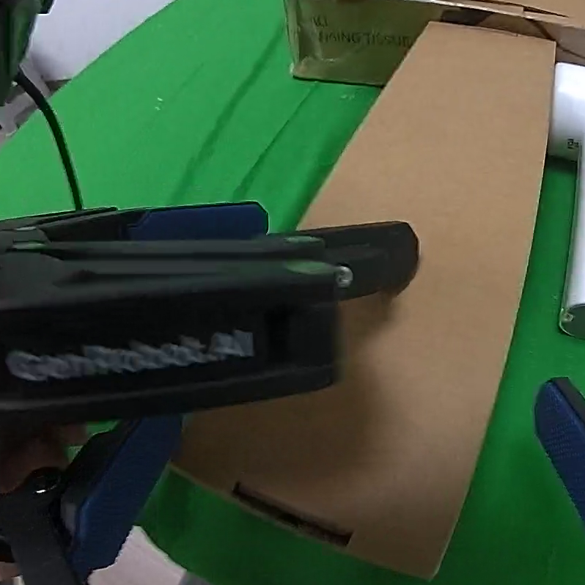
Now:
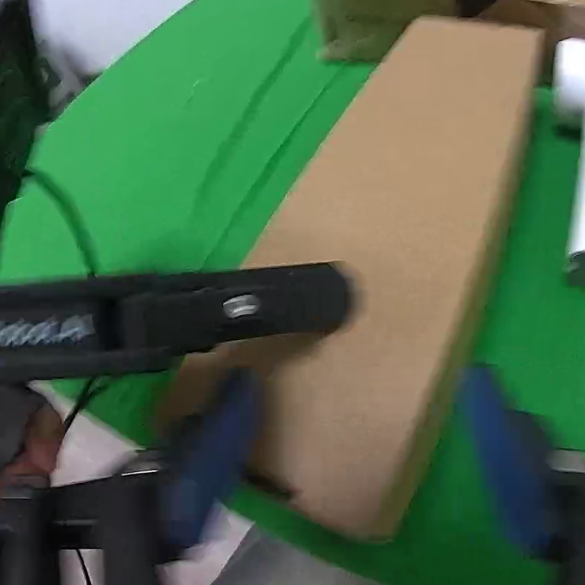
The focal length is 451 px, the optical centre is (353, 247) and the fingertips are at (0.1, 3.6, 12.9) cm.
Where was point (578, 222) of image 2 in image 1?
[578, 265]
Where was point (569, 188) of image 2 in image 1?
[565, 227]
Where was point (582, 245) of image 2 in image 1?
[583, 294]
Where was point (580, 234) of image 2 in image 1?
[580, 278]
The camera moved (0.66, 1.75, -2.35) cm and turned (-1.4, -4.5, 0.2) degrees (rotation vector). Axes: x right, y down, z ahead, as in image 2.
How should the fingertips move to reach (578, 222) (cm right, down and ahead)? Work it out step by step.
Same point in image 1: (578, 265)
Lens distortion: noticeable, but triangulation still works here
Without the rotation = (578, 265) rotated by (1.4, 4.5, -0.2) degrees = (624, 254)
Parallax in x = 624 - 578 = 46 px
Pixels from centre = 624 - 353 = 271 px
Depth = (focal length * move right - pixels from centre * move ahead) / parallax = (451 * 0.66 - 271 * (-2.35)) / 46 = (297.66 - (-636.85)) / 46 = 934.51 / 46 = 20.3 cm
Right of the camera ≈ 11.2 cm
Down from the camera ≈ -1.2 cm
Offset = (right, down, depth) - fingertips = (11.2, -1.2, 20.3) - (0.1, 3.6, 12.9) = (11.1, -4.8, 7.4) cm
Would closing now pinch that exact spot? no
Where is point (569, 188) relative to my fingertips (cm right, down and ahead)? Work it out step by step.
Same point in image 1: (565, 227)
Lens distortion: too large to triangulate
Depth by eye ≈ 25.7 cm
Right of the camera ≈ 13.6 cm
Down from the camera ≈ -3.7 cm
Offset = (right, down, depth) - fingertips = (13.6, -3.7, 25.7) - (0.1, 3.6, 12.9) = (13.5, -7.3, 12.8) cm
Would closing now pinch that exact spot? no
